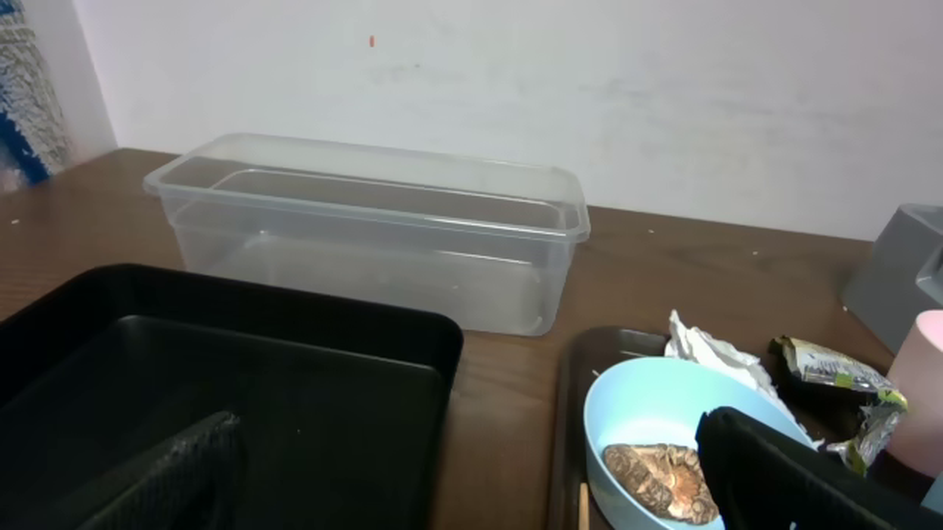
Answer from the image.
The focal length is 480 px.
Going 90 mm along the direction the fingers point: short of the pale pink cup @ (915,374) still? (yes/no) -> yes
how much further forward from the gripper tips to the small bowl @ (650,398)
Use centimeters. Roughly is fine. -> 16
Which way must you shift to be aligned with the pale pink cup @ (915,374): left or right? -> right
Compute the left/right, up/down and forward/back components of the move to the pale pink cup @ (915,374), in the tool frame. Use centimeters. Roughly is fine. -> 26 right; 11 down; 15 forward
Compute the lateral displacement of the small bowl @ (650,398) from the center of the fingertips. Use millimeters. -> 109 right
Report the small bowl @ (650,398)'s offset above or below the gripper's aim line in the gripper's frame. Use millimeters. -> 132 down
